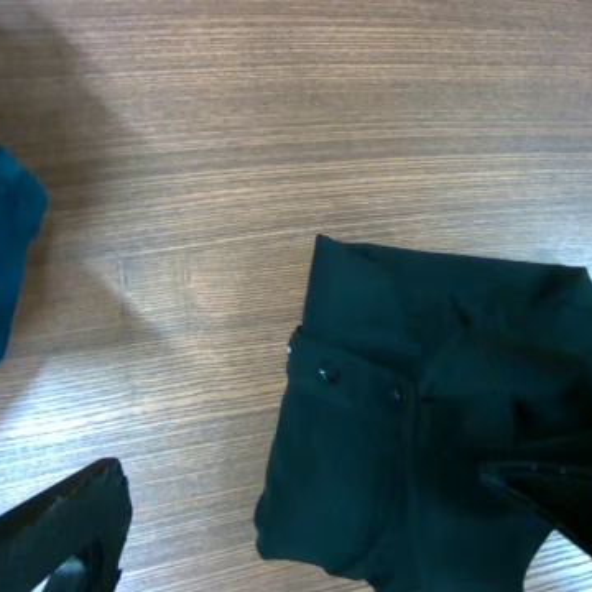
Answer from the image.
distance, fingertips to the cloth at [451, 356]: 19.8 centimetres.
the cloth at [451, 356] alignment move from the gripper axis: 4.4 centimetres right; 8.3 centimetres down.
